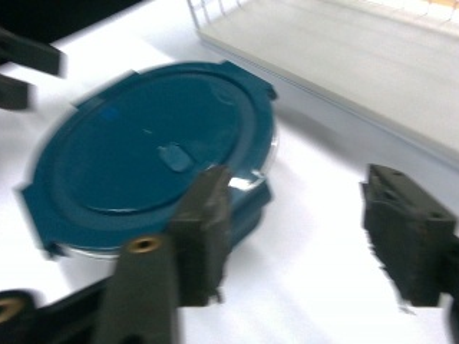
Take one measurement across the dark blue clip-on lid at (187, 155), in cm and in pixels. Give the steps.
Actual span ≈ 13.5 cm
Edge pixels: (37, 168), (270, 148)
Apparent span = √((270 − 37)² + (168 − 148)²) = 234 px
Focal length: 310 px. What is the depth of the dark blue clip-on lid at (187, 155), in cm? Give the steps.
Depth = focal length × actual span / apparent span = 310 × 13.5 / 234 = 17.9 cm
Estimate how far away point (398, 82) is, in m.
0.267
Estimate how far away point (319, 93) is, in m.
0.283
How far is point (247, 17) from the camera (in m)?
0.371
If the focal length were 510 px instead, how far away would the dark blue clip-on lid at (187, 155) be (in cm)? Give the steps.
Depth = focal length × actual span / apparent span = 510 × 13.5 / 234 = 29.4 cm
